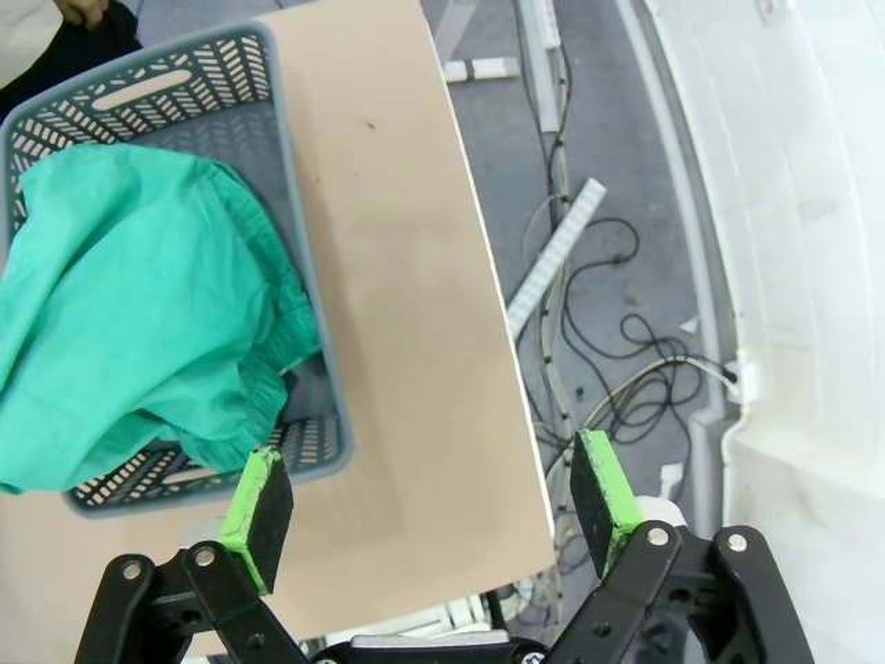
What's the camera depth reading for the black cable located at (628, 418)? approximately 147.4cm
